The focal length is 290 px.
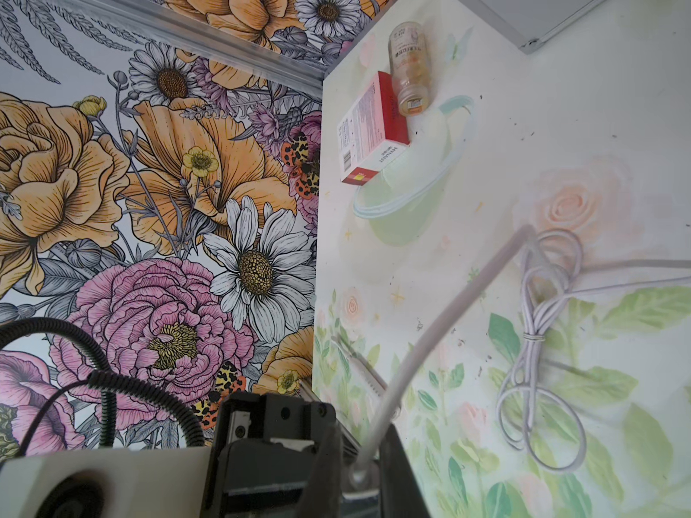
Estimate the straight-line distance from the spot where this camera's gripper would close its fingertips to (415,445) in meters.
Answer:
0.380

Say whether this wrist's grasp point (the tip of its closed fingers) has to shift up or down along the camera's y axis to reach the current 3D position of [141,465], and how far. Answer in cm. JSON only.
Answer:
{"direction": "down", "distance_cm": 2.3}

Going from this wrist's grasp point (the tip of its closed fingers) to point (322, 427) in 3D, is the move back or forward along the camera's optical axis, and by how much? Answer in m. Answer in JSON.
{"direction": "forward", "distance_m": 0.088}

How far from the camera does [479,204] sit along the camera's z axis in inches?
12.81

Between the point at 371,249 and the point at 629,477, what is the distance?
391 millimetres

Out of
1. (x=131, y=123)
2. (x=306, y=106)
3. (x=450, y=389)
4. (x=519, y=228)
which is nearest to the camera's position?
(x=519, y=228)

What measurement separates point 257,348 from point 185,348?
0.495 feet

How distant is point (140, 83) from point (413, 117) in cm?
52.3

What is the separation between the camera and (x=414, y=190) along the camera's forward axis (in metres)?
0.420

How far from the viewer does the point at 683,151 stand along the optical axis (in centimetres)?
19.0

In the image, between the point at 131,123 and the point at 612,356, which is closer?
the point at 612,356

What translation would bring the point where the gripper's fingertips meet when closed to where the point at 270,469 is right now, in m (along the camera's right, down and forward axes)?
(-0.038, 0.032, 0.033)

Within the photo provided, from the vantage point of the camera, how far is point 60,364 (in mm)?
543

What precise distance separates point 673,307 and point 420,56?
1.172 ft

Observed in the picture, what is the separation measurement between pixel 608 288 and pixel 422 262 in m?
0.210

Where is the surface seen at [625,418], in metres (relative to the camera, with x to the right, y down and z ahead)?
(0.217, 0.115, 0.208)

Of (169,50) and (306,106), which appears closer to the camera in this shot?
(169,50)

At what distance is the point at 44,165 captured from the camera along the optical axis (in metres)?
0.530

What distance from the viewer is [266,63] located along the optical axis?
67.8cm

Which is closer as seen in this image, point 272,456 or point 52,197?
point 272,456

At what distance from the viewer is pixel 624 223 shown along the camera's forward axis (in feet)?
0.705

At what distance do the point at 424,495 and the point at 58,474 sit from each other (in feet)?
1.399

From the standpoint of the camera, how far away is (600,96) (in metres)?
0.231

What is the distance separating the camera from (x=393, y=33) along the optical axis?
0.389 m

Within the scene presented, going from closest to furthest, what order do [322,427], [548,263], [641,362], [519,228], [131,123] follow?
1. [322,427]
2. [641,362]
3. [548,263]
4. [519,228]
5. [131,123]

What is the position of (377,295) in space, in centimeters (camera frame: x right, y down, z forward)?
(5.6, 5.9, 49.3)

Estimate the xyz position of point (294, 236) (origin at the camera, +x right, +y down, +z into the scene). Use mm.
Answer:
(-125, -50, 740)
